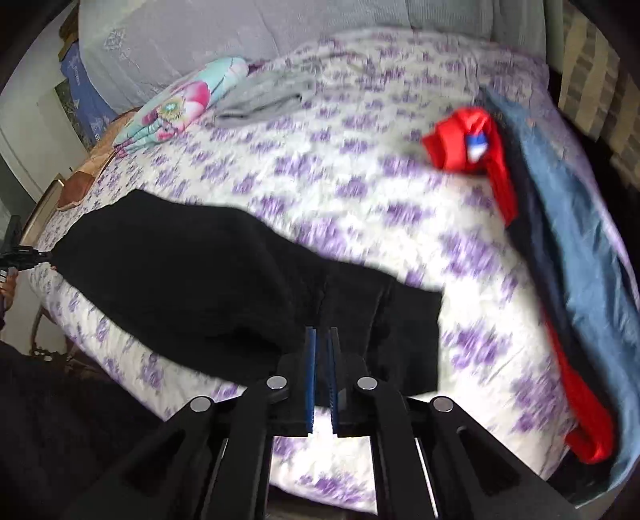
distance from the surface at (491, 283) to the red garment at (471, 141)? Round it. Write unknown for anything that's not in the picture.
That's roughly 18 centimeters.
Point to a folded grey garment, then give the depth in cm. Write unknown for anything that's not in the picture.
(272, 95), 42 centimeters
